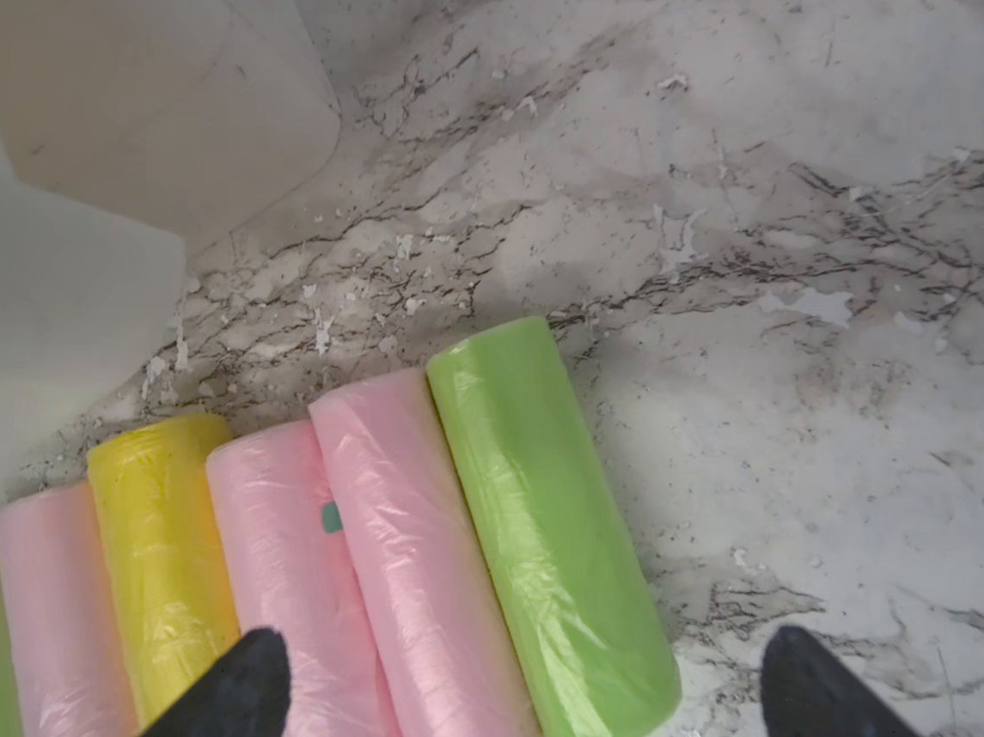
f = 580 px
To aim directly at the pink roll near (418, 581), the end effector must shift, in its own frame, down.
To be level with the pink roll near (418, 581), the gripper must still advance 74 millimeters.
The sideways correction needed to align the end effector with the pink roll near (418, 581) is 30 millimeters left.
